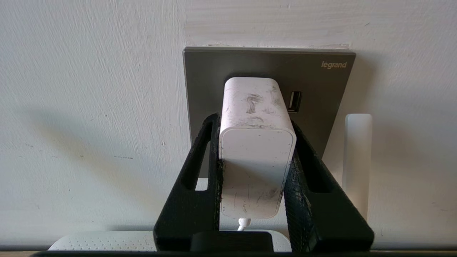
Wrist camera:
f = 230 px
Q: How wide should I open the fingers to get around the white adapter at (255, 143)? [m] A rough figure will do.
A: 0.03 m
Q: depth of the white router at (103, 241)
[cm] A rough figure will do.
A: 20 cm
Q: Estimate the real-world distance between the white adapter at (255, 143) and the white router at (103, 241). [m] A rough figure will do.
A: 0.18 m
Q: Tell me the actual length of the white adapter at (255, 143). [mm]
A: 74 mm
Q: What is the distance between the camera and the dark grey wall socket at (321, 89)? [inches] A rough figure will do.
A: 5 in
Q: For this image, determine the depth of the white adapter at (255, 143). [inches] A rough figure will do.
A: 4 in
